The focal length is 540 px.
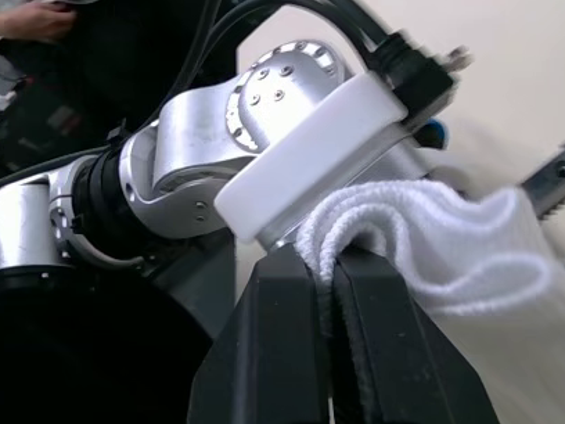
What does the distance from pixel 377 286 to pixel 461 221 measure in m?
0.03

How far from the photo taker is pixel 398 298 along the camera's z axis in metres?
0.07

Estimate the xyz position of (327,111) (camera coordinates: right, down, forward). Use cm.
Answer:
(1.0, -2.3, 12.5)

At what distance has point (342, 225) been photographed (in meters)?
0.09

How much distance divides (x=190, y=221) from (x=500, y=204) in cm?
18.3

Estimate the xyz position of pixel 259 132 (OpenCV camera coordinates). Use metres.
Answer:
(-0.009, -0.028, 0.193)

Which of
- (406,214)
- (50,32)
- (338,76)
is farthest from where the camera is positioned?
(50,32)

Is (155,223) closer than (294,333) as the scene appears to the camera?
No

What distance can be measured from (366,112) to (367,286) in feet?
0.19

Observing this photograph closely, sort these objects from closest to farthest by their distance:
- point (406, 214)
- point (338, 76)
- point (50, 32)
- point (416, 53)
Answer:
1. point (406, 214)
2. point (416, 53)
3. point (338, 76)
4. point (50, 32)

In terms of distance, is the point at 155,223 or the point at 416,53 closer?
the point at 416,53

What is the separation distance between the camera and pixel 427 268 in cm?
9.5

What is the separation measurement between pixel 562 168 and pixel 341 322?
3.94 inches

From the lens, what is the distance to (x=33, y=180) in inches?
12.00

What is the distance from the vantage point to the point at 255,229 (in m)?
0.12

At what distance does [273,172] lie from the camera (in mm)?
121

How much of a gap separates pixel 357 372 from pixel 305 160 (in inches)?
2.53

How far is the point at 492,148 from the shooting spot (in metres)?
0.25

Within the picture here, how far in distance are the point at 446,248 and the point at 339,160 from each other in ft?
0.12

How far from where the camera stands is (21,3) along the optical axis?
0.97 metres

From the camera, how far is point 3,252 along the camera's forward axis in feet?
0.93

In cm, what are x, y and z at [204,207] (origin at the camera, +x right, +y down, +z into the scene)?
(-3.7, -0.2, 25.0)

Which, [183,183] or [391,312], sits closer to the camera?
[391,312]
